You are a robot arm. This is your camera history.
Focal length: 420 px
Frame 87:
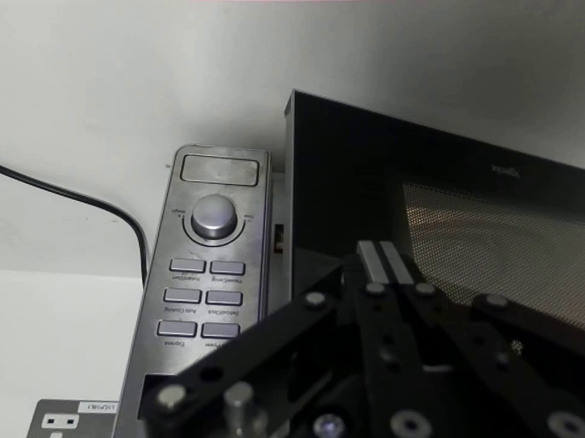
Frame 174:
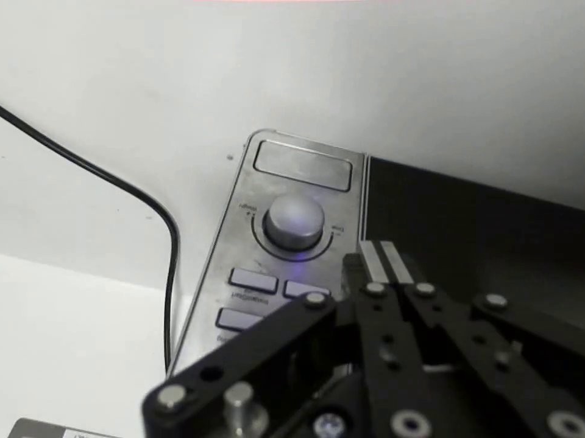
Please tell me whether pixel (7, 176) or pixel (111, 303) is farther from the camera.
pixel (111, 303)
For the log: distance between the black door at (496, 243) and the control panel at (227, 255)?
159 millimetres
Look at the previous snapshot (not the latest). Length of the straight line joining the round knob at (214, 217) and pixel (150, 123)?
109 millimetres
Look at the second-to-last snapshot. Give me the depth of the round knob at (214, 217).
295 millimetres
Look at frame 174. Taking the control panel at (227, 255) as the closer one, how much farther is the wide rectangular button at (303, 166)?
47 millimetres
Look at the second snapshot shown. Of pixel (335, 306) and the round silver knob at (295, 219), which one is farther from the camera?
the round silver knob at (295, 219)
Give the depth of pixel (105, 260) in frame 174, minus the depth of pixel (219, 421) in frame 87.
387 millimetres
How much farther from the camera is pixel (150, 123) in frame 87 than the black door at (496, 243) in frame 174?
94 millimetres
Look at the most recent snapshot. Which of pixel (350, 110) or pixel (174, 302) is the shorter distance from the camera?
pixel (350, 110)
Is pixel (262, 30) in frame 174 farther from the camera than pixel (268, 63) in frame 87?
no
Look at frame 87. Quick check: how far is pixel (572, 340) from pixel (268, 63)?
251 millimetres
